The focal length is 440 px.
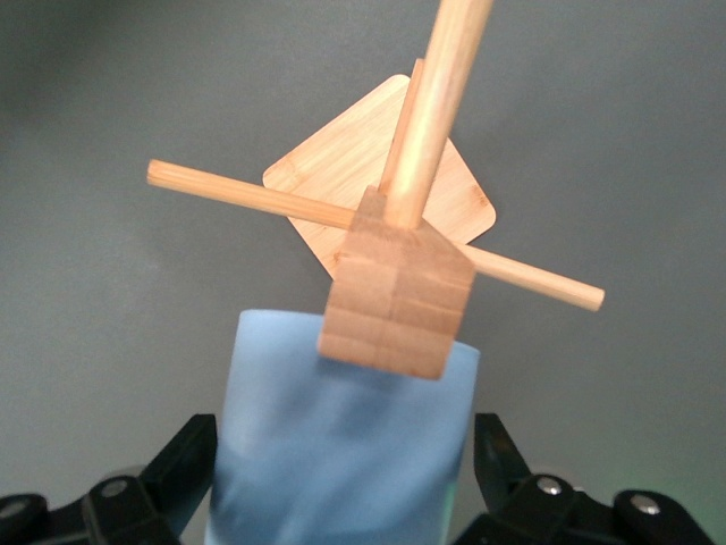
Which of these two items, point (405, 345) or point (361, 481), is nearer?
point (405, 345)

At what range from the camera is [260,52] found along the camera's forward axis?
15.34 inches

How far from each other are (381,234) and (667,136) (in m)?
0.439

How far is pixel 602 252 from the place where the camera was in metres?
0.429

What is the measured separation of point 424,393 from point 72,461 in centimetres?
52.4

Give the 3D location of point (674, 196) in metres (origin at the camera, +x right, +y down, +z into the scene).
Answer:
(0.296, -0.074, 0.417)

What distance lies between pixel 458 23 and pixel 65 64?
1.455 feet

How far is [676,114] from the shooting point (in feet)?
1.315

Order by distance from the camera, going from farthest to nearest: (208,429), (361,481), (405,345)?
(208,429), (361,481), (405,345)

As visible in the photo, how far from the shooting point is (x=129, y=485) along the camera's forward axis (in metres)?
0.108

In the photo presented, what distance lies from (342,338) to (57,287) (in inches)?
18.45

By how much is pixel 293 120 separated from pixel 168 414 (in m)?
0.332

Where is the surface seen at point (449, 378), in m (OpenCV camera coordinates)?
(0.023, 0.029, 0.123)

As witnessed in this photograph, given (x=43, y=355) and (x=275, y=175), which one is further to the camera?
(x=43, y=355)

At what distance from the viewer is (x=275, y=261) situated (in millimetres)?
431

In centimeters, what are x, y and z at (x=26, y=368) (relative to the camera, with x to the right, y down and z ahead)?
(-35.7, 9.9, 45.6)

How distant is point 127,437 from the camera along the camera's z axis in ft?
1.553

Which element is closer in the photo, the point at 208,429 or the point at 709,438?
the point at 208,429

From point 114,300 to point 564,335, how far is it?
1.505 feet

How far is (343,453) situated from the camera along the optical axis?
120mm

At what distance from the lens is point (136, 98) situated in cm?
39.8

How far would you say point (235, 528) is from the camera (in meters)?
0.121

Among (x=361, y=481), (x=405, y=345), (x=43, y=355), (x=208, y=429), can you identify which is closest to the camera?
(x=405, y=345)
